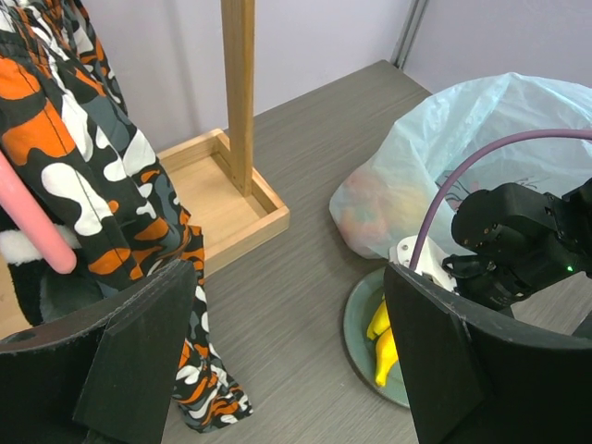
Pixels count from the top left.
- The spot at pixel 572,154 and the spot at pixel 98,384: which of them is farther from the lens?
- the spot at pixel 572,154
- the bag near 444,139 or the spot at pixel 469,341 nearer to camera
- the spot at pixel 469,341
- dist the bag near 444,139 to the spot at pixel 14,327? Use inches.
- 26.6 inches
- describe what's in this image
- A robot gripper's view of a grey wood-look floor with patterned fabric, a wooden stand, a translucent plastic bag, a green dish holding yellow items, and a black mechanical device with a purple cable at the right.
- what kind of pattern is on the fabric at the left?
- It has a camouflage-like pattern of irregular orange, white, black and dark green patches.
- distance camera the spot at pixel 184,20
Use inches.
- 21.7 inches
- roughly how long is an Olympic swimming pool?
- 50 metres
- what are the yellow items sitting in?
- They are in a round green dish on the floor.
